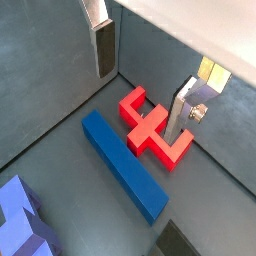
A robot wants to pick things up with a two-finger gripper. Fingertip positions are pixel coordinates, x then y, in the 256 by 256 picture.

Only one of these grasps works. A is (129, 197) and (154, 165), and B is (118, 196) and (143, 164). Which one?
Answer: B

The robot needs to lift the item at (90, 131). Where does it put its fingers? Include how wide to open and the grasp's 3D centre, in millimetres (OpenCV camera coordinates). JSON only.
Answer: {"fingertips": [[105, 188], [137, 149]], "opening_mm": 86, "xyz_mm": [-5, 56, 305]}

